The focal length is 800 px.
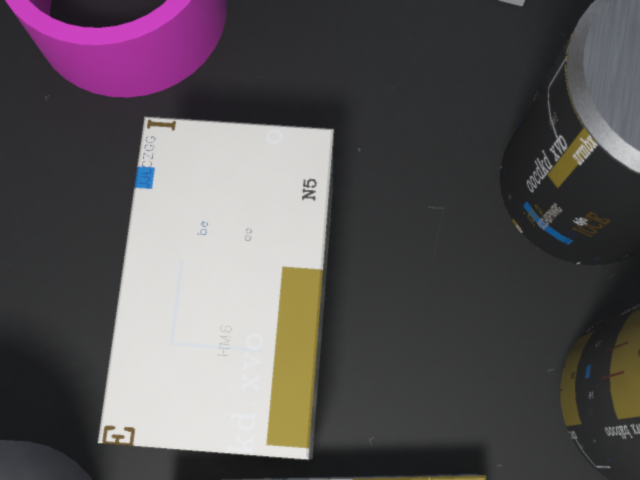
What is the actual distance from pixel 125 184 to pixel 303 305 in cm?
12.8

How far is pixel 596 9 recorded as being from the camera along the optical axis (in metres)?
0.25

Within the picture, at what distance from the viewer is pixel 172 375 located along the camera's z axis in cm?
26.1

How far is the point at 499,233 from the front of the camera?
34.7 cm

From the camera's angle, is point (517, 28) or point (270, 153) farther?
point (517, 28)

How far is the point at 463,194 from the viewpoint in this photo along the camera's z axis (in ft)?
1.16

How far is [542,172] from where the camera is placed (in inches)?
11.48

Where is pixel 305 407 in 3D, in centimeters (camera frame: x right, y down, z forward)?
(-0.5, 5.4, 25.8)

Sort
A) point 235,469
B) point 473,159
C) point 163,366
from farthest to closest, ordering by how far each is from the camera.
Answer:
point 473,159 > point 235,469 > point 163,366

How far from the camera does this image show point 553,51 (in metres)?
0.37

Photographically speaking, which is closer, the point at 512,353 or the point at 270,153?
the point at 270,153

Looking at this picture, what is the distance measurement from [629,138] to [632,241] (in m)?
0.07

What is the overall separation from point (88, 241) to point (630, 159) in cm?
22.3

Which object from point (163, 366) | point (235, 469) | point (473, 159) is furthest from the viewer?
point (473, 159)

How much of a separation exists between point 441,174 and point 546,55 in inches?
3.03

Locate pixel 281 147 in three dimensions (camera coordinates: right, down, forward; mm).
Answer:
(-14, -32, 281)

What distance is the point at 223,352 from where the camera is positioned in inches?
10.35

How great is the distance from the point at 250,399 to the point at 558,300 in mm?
150

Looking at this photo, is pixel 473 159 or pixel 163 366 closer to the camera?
pixel 163 366

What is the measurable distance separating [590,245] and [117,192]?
20.0 cm

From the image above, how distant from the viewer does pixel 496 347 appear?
334 millimetres

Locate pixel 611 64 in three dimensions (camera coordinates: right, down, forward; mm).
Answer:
(90, -54, 247)

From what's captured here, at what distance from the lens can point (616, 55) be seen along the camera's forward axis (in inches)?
9.76
